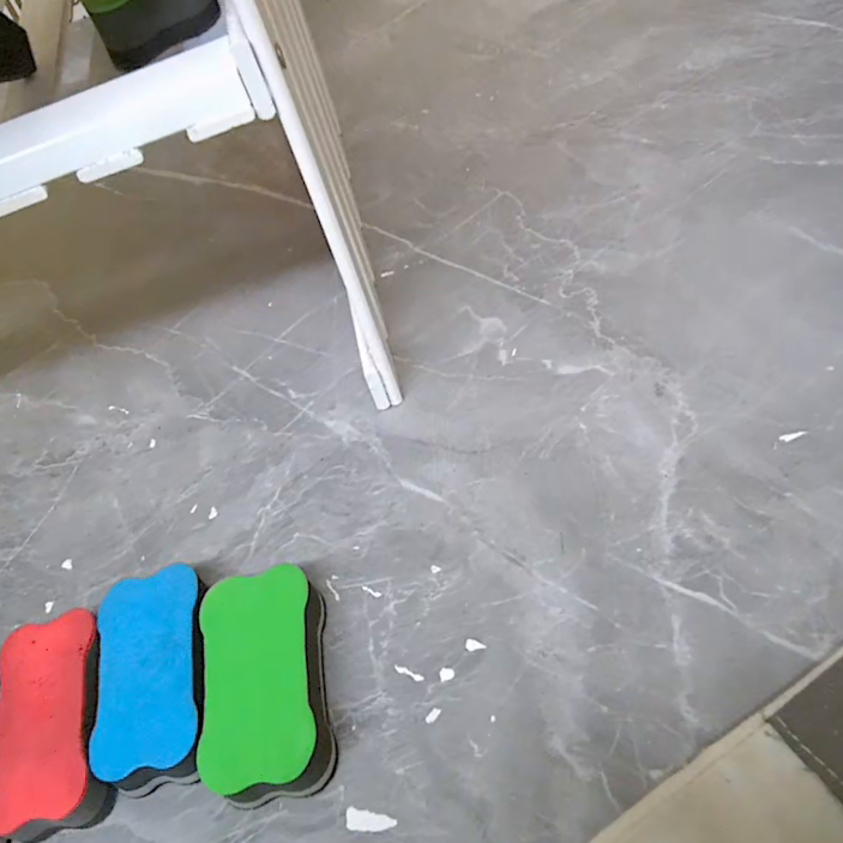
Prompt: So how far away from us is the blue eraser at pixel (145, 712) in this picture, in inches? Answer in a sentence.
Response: The blue eraser at pixel (145, 712) sits 10.3 in from the camera.

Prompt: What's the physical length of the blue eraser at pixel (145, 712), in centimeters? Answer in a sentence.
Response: A ruler laid along the blue eraser at pixel (145, 712) would read about 6.7 cm.

